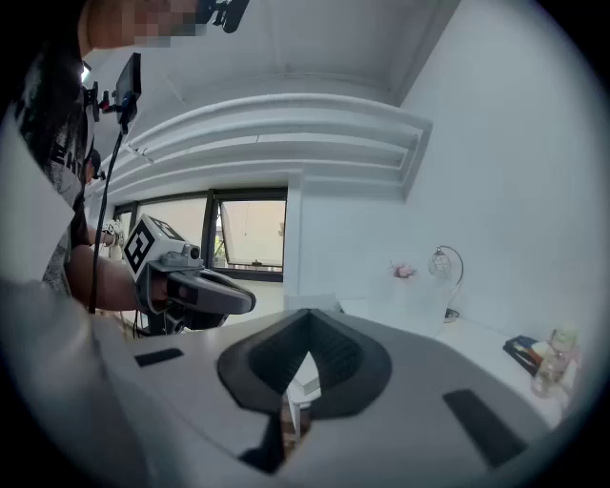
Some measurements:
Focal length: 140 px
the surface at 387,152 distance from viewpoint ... 1.078 meters.
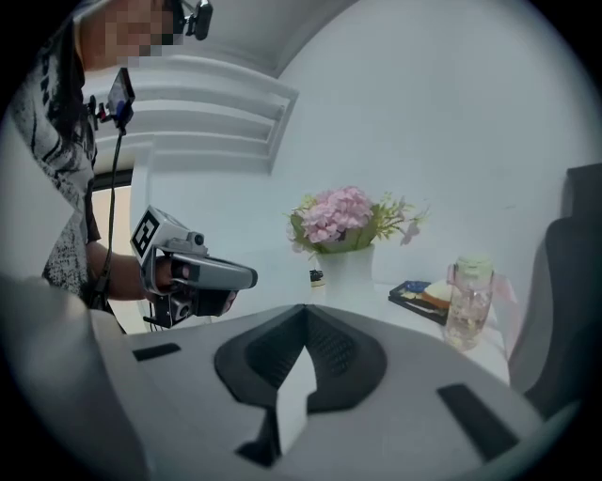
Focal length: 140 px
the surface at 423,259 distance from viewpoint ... 0.416 meters.
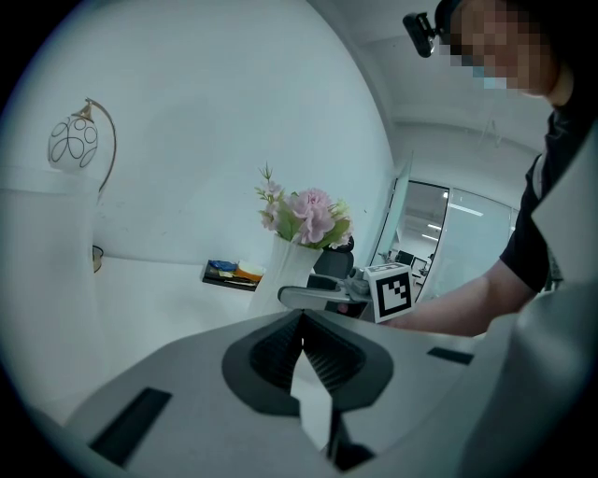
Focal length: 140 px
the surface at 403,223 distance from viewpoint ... 3.551 meters.
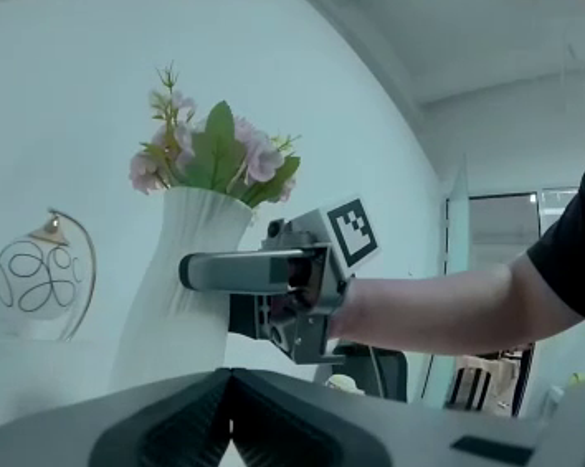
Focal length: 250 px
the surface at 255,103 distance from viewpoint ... 0.736 meters.
